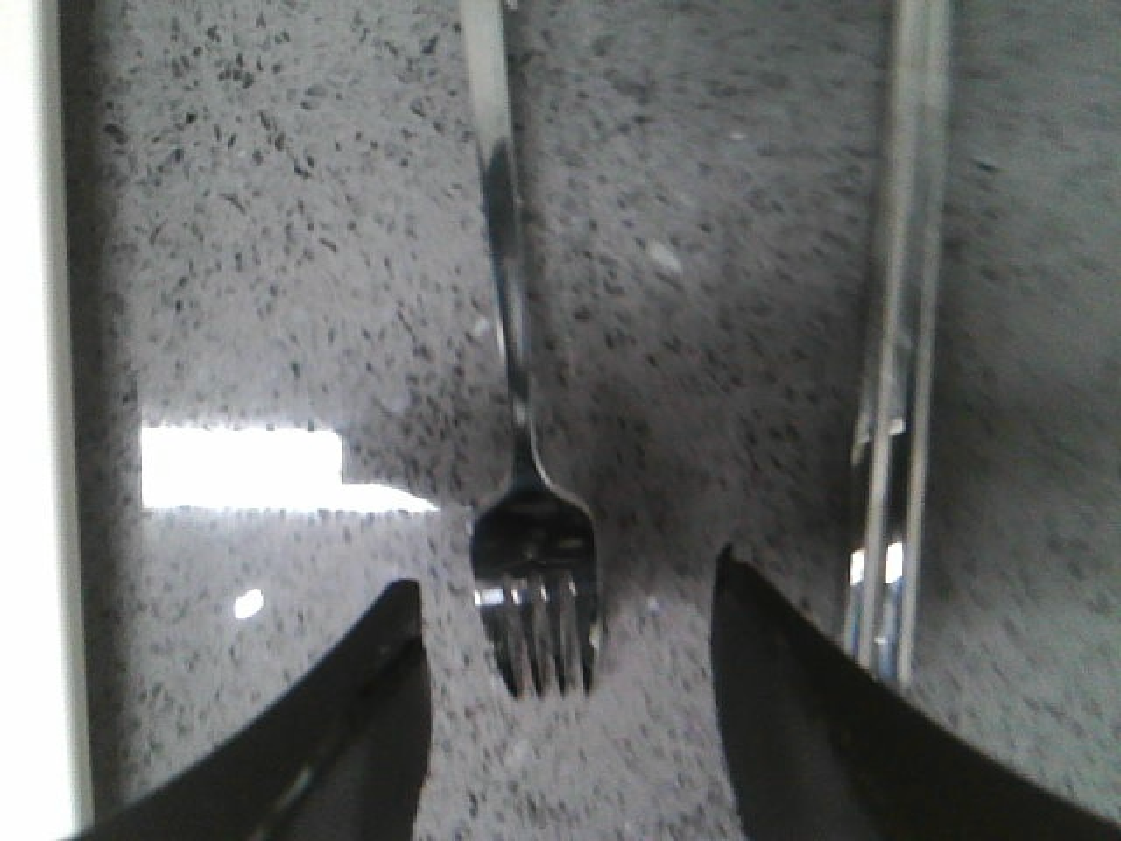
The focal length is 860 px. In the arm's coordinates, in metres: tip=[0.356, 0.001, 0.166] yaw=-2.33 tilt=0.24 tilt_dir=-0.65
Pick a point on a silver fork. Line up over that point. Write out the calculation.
Silver fork: at (526, 526)
Where the gripper would land: (580, 533)
Offset right in the picture ≈ -0.011 m
Offset up in the picture ≈ 0.001 m
Picture right, in the arm's axes = (cos(yaw), sin(yaw)) = (cos(-2.33), sin(-2.33)) = (-0.688, -0.725)
Picture up, in the arm's axes = (-sin(yaw), cos(yaw)) = (0.725, -0.688)
Move = offset right · picture right + offset up · picture up = -0.011 · (-0.688, -0.725) + 0.001 · (0.725, -0.688) = (0.008, 0.007) m
Goal = tip + move = (0.356, 0.001) + (0.008, 0.007) = (0.364, 0.008) m
Distance to move = √(0.008² + 0.007²) = 0.011 m
Lined up before the move (within 0.02 m)? 0.011 < 0.02, so yes
